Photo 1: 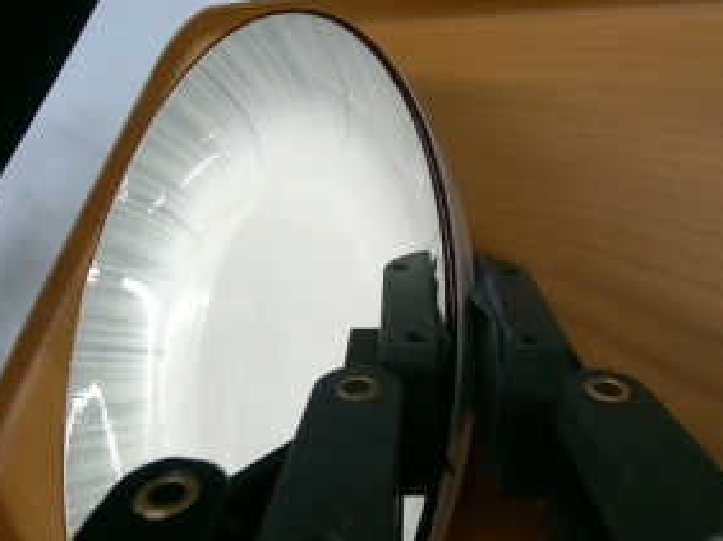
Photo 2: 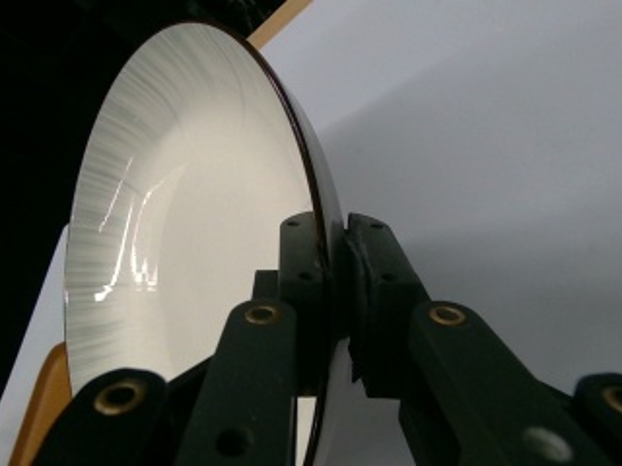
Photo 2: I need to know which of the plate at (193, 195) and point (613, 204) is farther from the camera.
plate at (193, 195)
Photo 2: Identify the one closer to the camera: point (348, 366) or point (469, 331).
point (469, 331)
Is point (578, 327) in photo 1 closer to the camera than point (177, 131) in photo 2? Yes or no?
Yes
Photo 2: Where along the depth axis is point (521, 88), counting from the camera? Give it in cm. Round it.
18
